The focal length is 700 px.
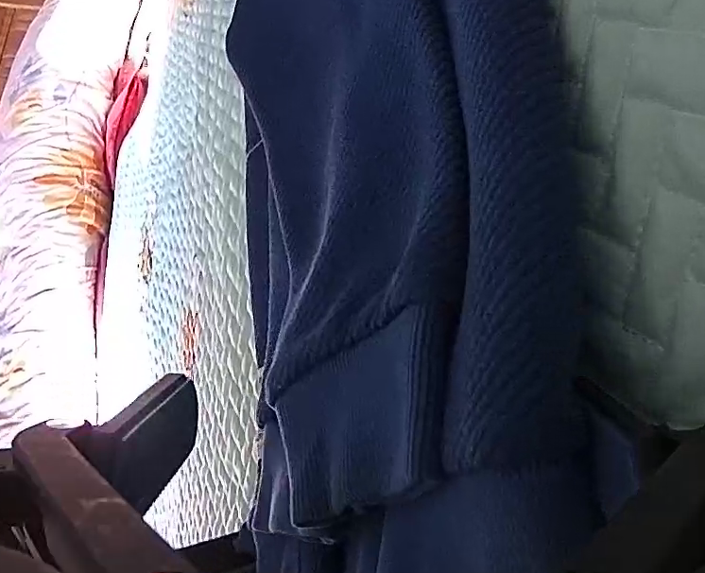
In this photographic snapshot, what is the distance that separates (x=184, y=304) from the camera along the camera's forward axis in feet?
2.070

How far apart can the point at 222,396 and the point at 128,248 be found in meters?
0.748

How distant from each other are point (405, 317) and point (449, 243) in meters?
0.021

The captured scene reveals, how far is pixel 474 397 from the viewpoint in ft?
0.457

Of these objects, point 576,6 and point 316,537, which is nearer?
point 576,6

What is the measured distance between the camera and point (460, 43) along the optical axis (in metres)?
0.174

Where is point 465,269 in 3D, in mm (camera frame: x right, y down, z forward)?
(26, -4, 164)

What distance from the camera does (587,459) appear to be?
127 millimetres

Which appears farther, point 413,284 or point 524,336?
point 413,284

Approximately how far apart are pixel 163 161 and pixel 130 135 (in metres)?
0.393

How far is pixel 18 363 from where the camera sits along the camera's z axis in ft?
3.692

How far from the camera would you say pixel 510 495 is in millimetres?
132

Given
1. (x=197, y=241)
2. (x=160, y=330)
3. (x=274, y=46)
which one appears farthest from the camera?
(x=160, y=330)

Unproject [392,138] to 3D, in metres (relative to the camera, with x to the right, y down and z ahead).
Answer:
(0.011, -0.041, 0.195)

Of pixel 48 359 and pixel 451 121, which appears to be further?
pixel 48 359

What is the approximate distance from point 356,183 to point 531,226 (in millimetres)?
72

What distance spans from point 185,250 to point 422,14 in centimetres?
51.2

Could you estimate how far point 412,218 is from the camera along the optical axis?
180 millimetres

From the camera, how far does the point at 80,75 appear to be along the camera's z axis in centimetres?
132.8

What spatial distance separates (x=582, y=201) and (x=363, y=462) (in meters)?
0.083

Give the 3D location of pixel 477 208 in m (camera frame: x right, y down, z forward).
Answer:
(0.027, -0.017, 0.152)

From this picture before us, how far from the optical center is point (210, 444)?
0.467m

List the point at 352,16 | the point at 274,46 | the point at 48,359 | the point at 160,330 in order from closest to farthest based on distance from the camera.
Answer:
the point at 352,16 < the point at 274,46 < the point at 160,330 < the point at 48,359
